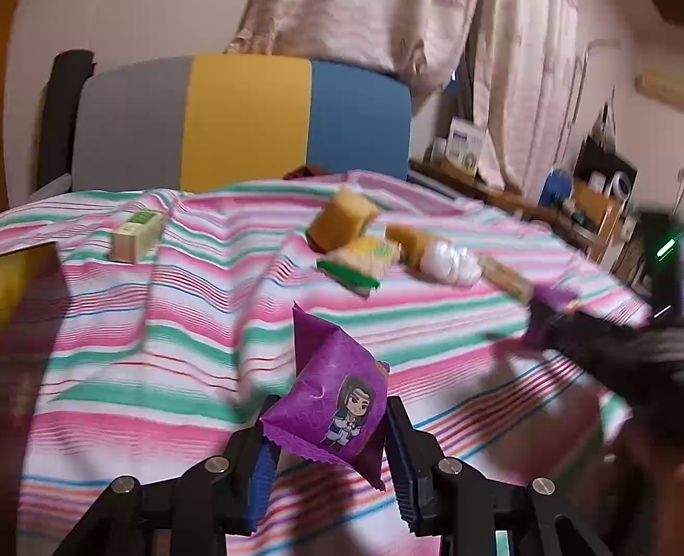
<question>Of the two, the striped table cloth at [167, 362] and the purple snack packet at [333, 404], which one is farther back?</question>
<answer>The striped table cloth</answer>
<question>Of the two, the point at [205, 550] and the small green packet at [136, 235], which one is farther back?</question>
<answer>The small green packet at [136, 235]</answer>
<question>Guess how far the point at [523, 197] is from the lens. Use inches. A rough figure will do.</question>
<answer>About 50 in</answer>
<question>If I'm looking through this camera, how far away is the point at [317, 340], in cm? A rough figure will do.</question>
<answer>About 11 cm</answer>
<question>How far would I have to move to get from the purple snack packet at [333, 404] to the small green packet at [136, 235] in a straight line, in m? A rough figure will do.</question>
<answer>About 0.25 m</answer>
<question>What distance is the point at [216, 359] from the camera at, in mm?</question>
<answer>About 178 mm</answer>
